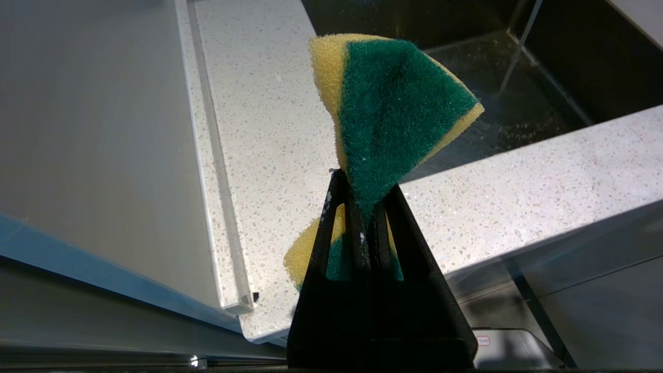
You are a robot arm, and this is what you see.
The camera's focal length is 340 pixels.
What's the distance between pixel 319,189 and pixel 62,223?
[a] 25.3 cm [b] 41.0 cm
a
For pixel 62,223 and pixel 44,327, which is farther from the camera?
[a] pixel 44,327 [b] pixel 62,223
a
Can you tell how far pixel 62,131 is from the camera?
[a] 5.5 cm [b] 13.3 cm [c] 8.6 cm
b
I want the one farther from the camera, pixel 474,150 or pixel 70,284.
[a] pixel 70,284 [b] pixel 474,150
b
